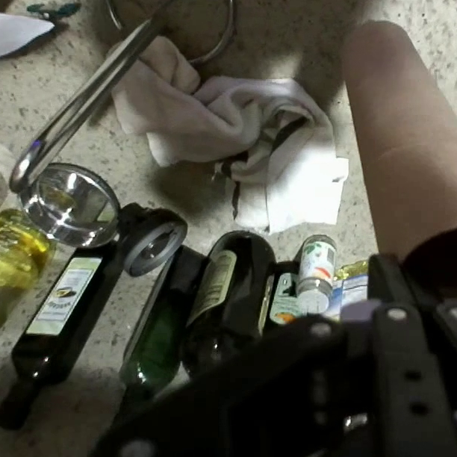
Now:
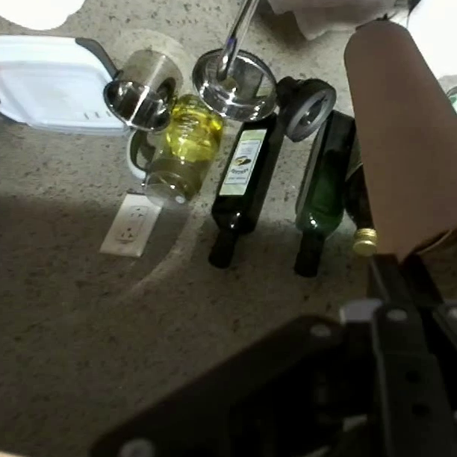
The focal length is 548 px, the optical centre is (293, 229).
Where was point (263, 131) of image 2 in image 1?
[97, 260]
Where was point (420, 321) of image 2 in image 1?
on the gripper
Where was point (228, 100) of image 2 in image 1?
[60, 220]
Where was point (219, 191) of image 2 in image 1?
[28, 328]
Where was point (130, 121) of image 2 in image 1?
out of view
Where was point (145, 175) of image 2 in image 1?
out of view
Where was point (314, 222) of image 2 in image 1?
[141, 375]
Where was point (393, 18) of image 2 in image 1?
[254, 155]
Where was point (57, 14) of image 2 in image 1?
out of view
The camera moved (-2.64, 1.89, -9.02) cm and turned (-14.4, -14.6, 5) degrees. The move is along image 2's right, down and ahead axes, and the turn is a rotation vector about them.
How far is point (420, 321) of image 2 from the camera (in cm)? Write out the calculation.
Same point in image 1: it moves with the camera, so can't triangulate
Depth ≈ 12.6 cm
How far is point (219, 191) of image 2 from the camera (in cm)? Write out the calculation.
Same point in image 1: (28, 328)
Lens distortion: small
Without the rotation = (28, 328) rotated by (14.4, 14.6, -5) degrees = (190, 201)
Shift in x = 190 − 219 = -29 px
Pixels from centre = 190 − 293 = -103 px
Depth = (focal length × move right − pixels from centre × move ahead) ÷ shift = (548 × (-2.64) − (-103) × (-9.02)) ÷ (-29) = (-1446.72 − 929.06) ÷ (-29) = -2375.78 ÷ (-29) = 81.9 cm
